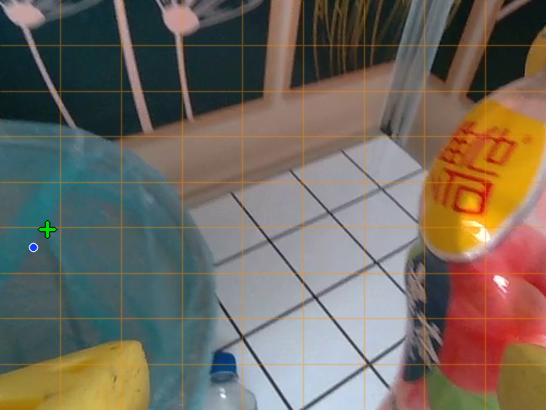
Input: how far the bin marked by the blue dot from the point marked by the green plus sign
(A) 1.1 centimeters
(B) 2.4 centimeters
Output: B
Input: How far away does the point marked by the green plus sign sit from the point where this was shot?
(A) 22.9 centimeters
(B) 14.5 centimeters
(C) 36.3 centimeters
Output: C
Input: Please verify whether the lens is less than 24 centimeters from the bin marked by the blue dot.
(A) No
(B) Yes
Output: A
